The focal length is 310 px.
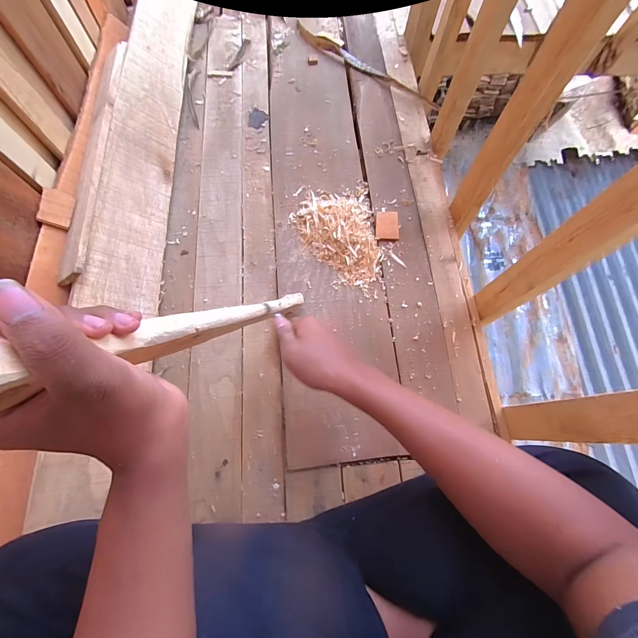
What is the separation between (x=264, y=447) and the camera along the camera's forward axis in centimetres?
49.6

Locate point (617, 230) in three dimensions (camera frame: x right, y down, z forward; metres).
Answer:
(0.314, -0.093, 0.328)

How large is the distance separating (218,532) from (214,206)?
56.4cm

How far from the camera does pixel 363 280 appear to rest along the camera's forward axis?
23.08 inches

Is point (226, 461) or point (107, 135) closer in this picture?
point (226, 461)

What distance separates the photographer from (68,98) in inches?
22.91

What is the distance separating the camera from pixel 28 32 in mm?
501

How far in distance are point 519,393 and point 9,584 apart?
120.6 cm

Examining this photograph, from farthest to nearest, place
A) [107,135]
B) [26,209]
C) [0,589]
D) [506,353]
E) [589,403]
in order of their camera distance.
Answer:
[506,353] > [107,135] > [26,209] > [589,403] > [0,589]

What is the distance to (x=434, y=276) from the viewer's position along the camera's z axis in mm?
594

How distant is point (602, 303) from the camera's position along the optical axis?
46.28 inches

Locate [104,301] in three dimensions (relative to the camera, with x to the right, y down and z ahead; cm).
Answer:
(-33.7, -2.8, 49.2)

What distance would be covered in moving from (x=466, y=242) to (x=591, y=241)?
2.673 ft

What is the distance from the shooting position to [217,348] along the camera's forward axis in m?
0.541

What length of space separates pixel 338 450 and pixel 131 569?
333mm

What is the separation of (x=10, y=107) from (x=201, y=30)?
1.962 feet

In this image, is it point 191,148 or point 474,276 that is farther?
point 474,276

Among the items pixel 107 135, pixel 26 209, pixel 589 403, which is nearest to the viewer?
pixel 589 403

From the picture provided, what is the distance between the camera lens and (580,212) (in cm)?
36.6

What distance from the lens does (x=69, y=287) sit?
482mm

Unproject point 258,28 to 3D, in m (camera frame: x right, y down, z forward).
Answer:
(-0.161, -0.776, 0.835)

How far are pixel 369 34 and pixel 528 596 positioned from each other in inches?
46.09

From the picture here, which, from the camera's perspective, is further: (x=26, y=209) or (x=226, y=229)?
(x=226, y=229)
